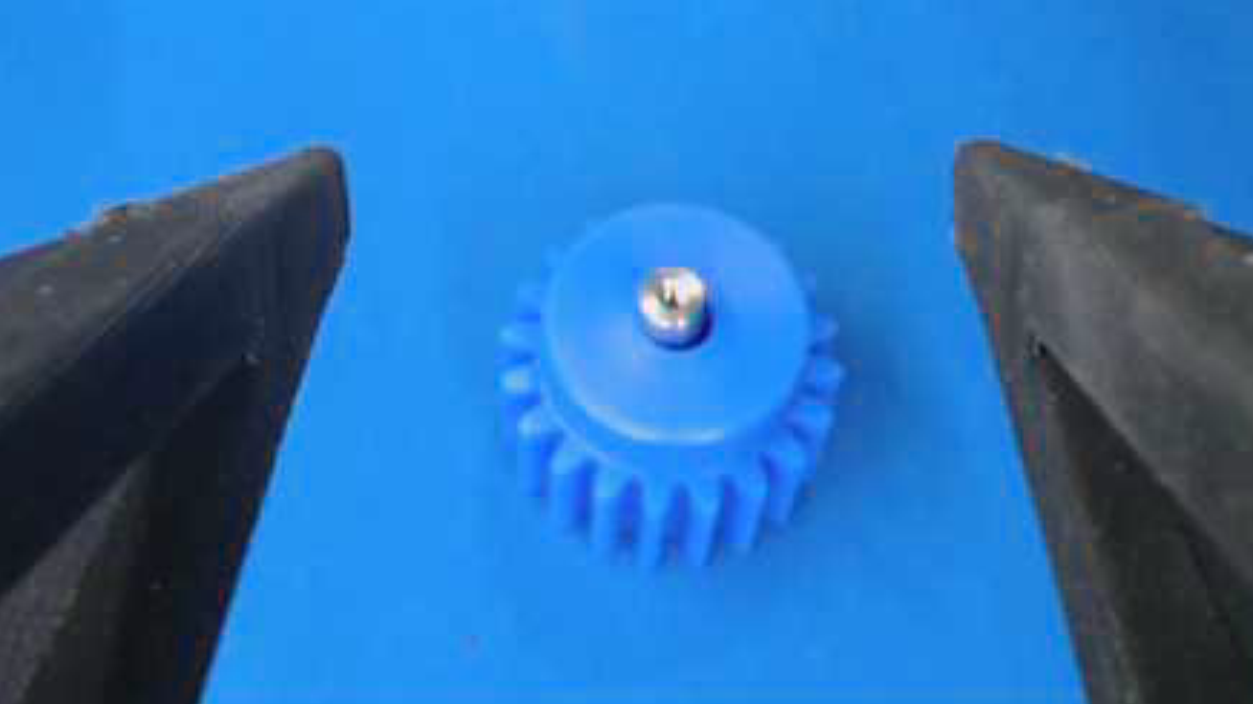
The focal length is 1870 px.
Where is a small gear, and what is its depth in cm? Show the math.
Location: (668, 377)
Endpoints: (549, 267), (791, 509)
Size in pixels = sqrt((791 - 549)**2 + (509 - 267)**2) = 342 px
True size ~ 6.5 cm
Depth = focal length * true size / size in pixels = 1870 * 6.5 / 342 = 35.5 cm
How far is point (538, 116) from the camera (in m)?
0.41
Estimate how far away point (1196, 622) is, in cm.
12.0
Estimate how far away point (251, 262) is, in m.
0.13
